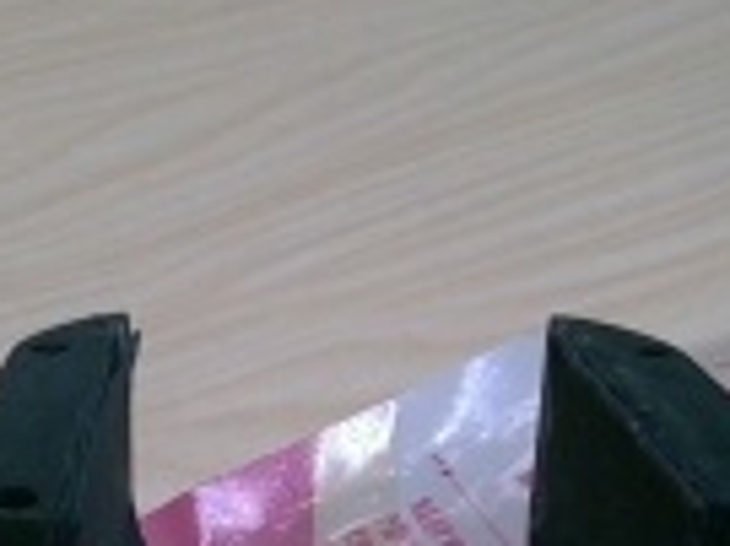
The camera is separated from point <8, 110> by 31.8 centimetres.
In camera coordinates, point <570, 262> has a depth of 29.1 centimetres.
From the viewpoint of this photo, point <700, 213> is 31.4 centimetres away.
Of point <689, 78> and point <565, 300>, the more remote from the camera is point <689, 78>.
Point <181, 143> lies at roughly 31.4 centimetres from the camera.
